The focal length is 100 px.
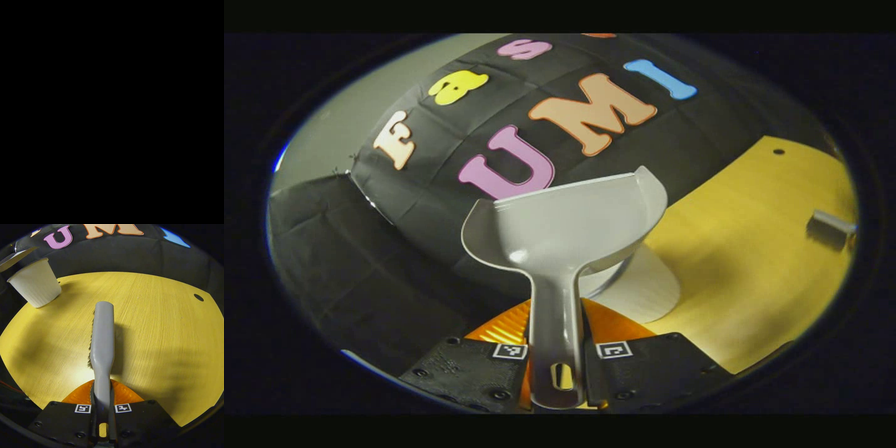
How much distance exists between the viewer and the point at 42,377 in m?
0.16

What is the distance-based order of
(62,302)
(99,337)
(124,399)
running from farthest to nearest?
(62,302) → (99,337) → (124,399)

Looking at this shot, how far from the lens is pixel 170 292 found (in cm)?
25.1

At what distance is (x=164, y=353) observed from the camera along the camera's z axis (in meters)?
0.17

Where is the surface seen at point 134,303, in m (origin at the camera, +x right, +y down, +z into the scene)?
(0.058, -0.094, 0.237)

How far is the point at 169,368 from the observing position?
151 mm

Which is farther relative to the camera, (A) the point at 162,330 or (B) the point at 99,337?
(A) the point at 162,330

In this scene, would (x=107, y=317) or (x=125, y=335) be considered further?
(x=125, y=335)

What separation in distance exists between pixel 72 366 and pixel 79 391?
0.09 metres

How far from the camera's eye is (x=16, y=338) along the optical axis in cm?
23.6

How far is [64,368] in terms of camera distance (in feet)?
0.56

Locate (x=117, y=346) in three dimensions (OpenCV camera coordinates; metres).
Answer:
(0.010, 0.022, 0.186)

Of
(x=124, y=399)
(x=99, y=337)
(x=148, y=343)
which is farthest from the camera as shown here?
(x=148, y=343)

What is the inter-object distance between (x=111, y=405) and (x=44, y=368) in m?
0.18

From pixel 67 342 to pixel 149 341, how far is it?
0.560 ft

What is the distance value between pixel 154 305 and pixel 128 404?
0.781 ft

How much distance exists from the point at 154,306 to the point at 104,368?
205mm

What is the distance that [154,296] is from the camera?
244 mm

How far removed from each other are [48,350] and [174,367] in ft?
0.88

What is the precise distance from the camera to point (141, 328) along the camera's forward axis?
0.655 ft

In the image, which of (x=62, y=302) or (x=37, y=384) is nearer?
(x=37, y=384)

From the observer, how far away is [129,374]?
0.514ft

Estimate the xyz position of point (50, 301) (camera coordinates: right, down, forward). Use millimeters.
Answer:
(-222, -149, 300)
